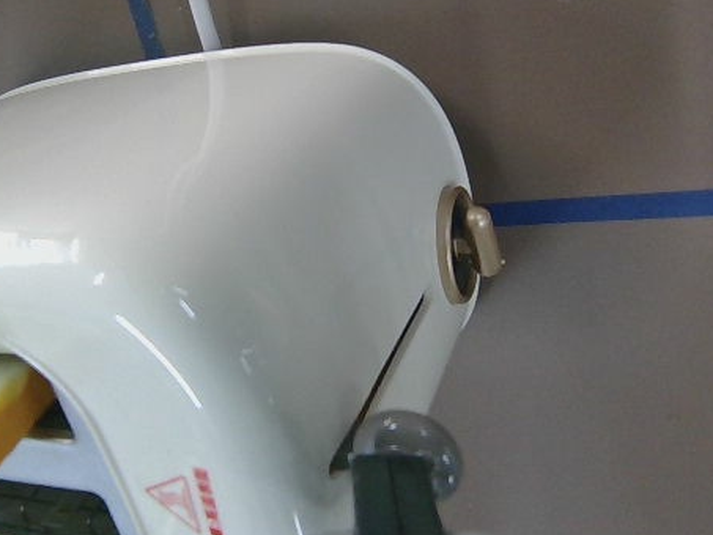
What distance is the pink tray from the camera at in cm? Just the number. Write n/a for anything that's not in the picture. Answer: n/a
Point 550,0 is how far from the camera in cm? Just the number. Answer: 23.7
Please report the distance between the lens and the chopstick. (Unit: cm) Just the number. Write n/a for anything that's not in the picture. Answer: n/a
